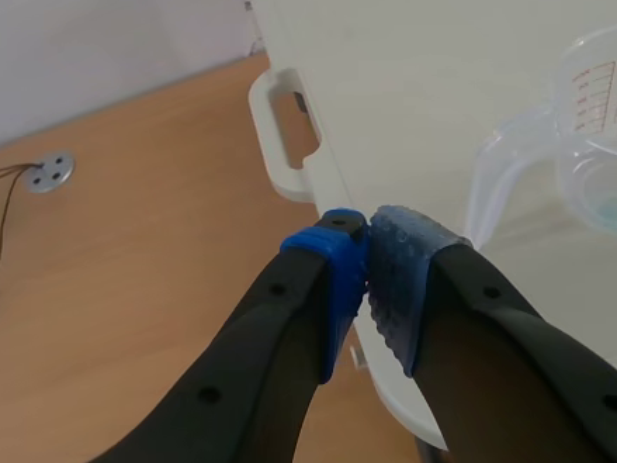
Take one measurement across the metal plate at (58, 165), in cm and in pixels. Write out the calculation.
Real size: about 7.1 cm
Opposite edges: (32, 191), (69, 154)
Size in pixels = sqrt((69 - 32)^2 + (191 - 154)^2) = 52 px
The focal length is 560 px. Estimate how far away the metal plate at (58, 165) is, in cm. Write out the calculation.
Distance = focal length * real size / size in pixels = 560 * 7.1 / 52 = 76.5 cm
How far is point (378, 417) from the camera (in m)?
0.488
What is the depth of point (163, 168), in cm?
72.6
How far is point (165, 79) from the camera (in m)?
0.836
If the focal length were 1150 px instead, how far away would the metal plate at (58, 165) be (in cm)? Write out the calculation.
Distance = focal length * real size / size in pixels = 1150 * 7.1 / 52 = 157.0 cm
